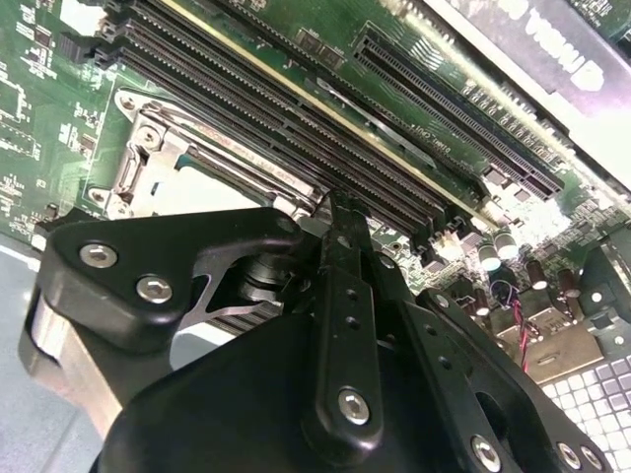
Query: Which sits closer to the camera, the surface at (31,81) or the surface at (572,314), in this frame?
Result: The surface at (31,81)
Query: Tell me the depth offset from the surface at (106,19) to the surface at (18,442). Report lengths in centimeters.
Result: 5cm
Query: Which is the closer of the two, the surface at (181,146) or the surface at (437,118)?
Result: The surface at (437,118)
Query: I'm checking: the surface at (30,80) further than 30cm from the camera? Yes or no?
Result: No
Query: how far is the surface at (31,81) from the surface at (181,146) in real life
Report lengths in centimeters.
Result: 6cm
